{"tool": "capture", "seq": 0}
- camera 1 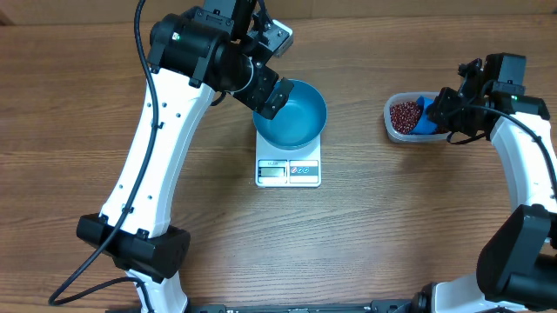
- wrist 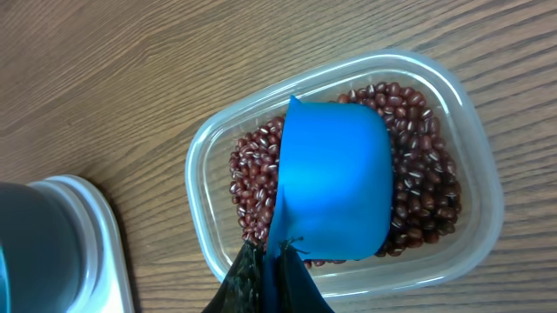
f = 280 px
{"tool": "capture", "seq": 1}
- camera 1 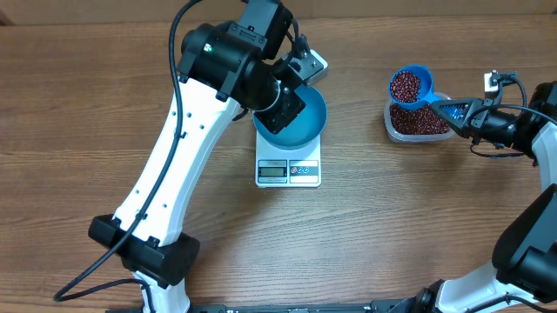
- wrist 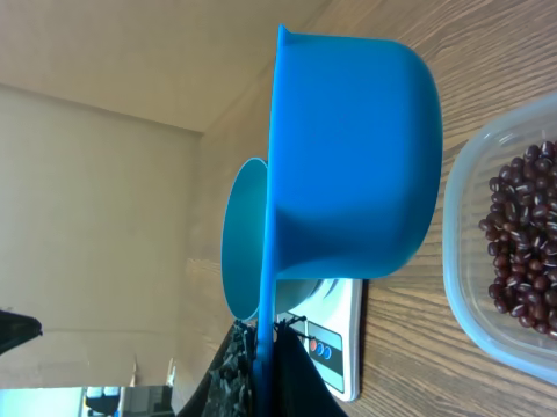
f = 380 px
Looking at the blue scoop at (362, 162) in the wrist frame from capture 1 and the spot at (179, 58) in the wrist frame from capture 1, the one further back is the spot at (179, 58) in the wrist frame from capture 1.
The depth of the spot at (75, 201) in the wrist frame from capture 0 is 27.2 cm.
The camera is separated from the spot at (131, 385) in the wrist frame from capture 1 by 106.1 cm.
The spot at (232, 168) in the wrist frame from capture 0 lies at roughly 19.4 cm from the camera.
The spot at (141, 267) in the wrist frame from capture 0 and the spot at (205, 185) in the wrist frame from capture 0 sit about 17.3 cm from each other.
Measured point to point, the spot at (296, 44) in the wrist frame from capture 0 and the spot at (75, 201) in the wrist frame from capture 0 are 25.4 cm apart.
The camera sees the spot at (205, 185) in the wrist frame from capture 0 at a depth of 17.8 cm.
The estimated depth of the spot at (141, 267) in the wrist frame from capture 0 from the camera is 28.8 cm.
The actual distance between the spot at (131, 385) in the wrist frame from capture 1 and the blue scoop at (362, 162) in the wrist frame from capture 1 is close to 118.2 cm.
